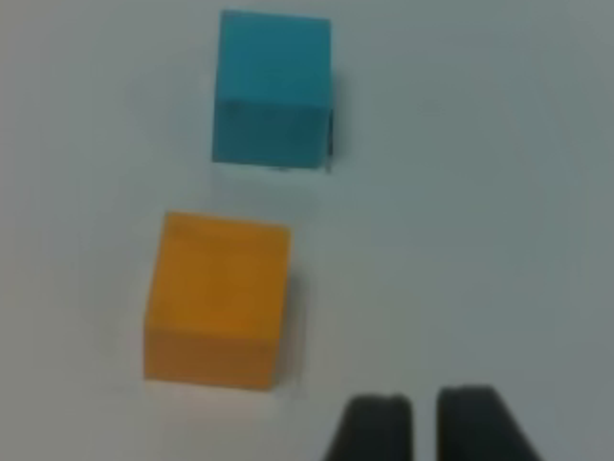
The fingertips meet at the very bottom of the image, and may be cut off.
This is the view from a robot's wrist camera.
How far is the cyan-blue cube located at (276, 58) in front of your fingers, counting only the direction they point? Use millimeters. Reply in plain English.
In the gripper's forward direction, the gap from the tips to the cyan-blue cube located at (276, 58) measures 288 millimeters.
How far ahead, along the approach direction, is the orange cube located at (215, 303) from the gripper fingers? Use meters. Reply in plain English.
The orange cube located at (215, 303) lies ahead of the gripper tips, along the gripper axis, by 0.207 meters.
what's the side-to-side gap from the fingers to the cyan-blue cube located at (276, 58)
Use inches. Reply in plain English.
With respect to the gripper tips, the lateral displacement of the cyan-blue cube located at (276, 58) is 1.4 inches left.
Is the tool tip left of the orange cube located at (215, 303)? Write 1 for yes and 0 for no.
0
